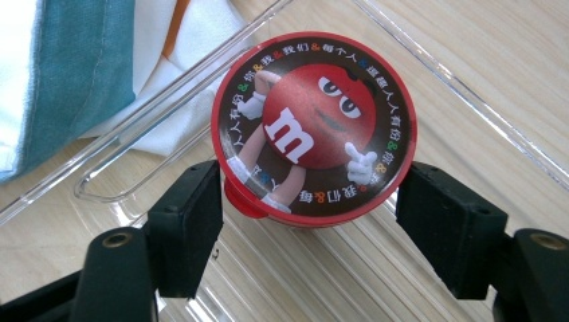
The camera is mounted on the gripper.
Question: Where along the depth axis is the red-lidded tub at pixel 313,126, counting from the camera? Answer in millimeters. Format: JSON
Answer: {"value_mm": 71}

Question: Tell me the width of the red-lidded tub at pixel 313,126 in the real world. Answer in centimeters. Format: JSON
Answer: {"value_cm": 5.1}

